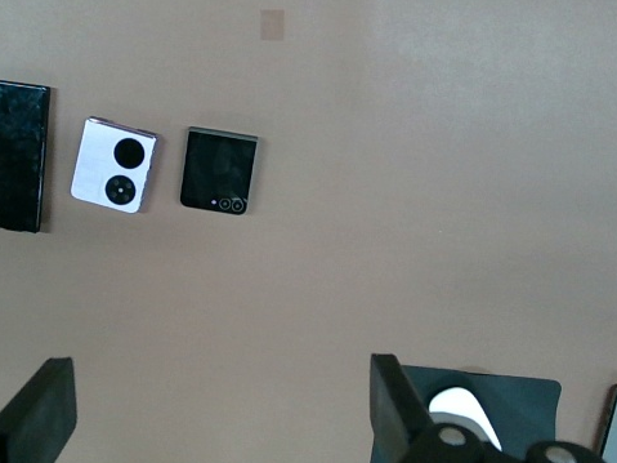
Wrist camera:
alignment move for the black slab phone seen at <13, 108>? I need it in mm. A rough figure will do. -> 240mm to the left, 100mm up
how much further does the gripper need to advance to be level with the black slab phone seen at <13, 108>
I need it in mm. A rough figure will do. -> 356mm
